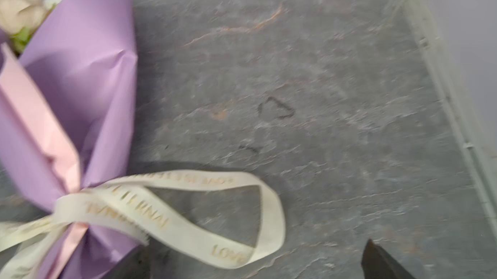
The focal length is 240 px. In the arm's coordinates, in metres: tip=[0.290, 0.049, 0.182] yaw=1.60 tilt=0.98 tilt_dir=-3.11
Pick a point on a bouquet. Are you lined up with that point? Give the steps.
Bouquet: pixel (49, 54)
Spot straight below the gripper: (255, 265)
Gap right in the picture ≈ -0.214 m
Gap up in the picture ≈ 0.181 m
Picture right, in the arm's axes = (cos(yaw), sin(yaw)) = (cos(1.60), sin(1.60)) = (-0.029, 1.000)
Picture up, in the arm's axes = (-sin(yaw), cos(yaw)) = (-1.000, -0.029)
Move = gap right × picture right + gap up × picture up = -0.214 × (-0.029, 1.000) + 0.181 × (-1.000, -0.029) = (-0.175, -0.219) m
Goal = tip + move = (0.290, 0.049) + (-0.175, -0.219) = (0.115, -0.170) m
Distance to move = √((-0.175)² + (-0.219)²) = 0.280 m
Lined up (within 0.02 m)? 0.280 ≥ 0.02, so no
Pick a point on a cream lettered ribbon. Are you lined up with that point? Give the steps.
Cream lettered ribbon: pixel (121, 206)
Spot straight below the gripper: (255, 265)
Gap right in the picture ≈ -0.119 m
Gap up in the picture ≈ 0.043 m
Picture right, in the arm's axes = (cos(yaw), sin(yaw)) = (cos(1.60), sin(1.60)) = (-0.029, 1.000)
Picture up, in the arm's axes = (-sin(yaw), cos(yaw)) = (-1.000, -0.029)
Move = gap right × picture right + gap up × picture up = -0.119 × (-0.029, 1.000) + 0.043 × (-1.000, -0.029) = (-0.040, -0.120) m
Goal = tip + move = (0.290, 0.049) + (-0.040, -0.120) = (0.250, -0.071) m
Distance to move = √((-0.040)² + (-0.120)²) = 0.126 m
Lined up (within 0.02 m)? 0.126 ≥ 0.02, so no
